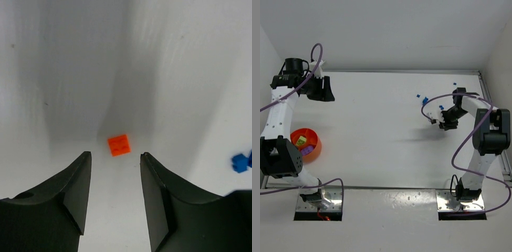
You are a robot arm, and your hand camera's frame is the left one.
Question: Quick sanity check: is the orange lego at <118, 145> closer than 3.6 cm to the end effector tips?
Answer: Yes.

